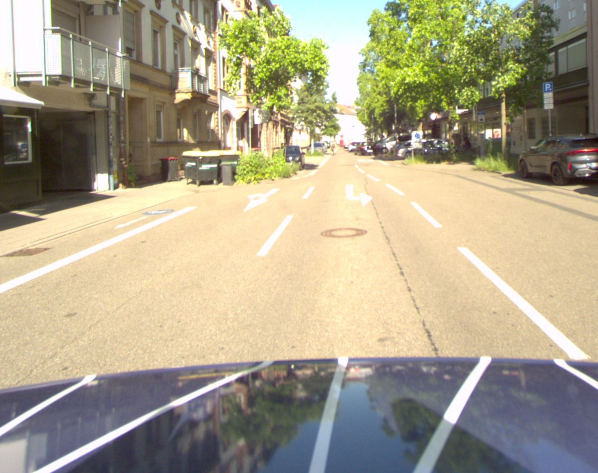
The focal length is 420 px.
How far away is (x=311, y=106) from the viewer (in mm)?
40298

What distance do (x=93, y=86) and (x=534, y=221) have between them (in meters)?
11.5

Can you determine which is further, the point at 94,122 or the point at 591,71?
the point at 591,71

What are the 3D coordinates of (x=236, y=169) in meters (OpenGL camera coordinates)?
(-2.56, 2.90, -18.05)

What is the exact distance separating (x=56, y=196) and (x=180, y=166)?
6551mm

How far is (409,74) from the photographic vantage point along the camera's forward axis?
76.1 ft

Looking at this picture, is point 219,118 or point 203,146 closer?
point 203,146

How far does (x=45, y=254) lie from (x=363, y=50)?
61.6 m

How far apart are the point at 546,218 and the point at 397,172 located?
41.7ft

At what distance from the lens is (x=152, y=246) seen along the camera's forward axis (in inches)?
311

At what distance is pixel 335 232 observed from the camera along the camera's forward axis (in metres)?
7.83

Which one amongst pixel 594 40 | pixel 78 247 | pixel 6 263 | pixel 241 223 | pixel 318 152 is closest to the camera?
pixel 6 263

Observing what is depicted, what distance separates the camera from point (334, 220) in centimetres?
891

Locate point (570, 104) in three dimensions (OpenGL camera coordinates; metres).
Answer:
(16.77, 7.86, -23.27)

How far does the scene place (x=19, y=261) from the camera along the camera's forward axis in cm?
767

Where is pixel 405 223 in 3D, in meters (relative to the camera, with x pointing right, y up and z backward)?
(2.14, 0.27, -8.30)

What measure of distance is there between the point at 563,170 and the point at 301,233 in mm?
9156

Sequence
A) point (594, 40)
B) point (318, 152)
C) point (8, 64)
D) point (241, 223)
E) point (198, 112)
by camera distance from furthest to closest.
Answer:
point (318, 152) > point (198, 112) > point (594, 40) > point (8, 64) > point (241, 223)

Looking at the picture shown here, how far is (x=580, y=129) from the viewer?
25.1 meters

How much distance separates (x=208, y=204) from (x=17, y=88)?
5532 mm

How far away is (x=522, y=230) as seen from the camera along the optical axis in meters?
7.37

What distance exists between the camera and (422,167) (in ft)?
76.8

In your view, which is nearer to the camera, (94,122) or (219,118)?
(94,122)
